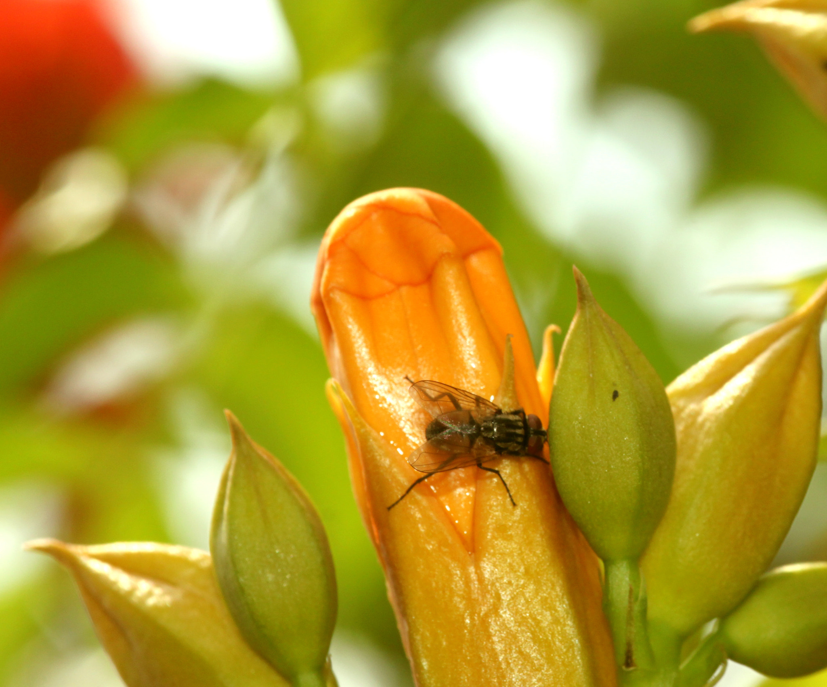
Operator: The green seed pod at (609, 434), length end to end (mm)?
Robot: 17 mm
Operator: Any idea how wide the green seed pod at (609, 434) is (mm)?
Robot: 7 mm
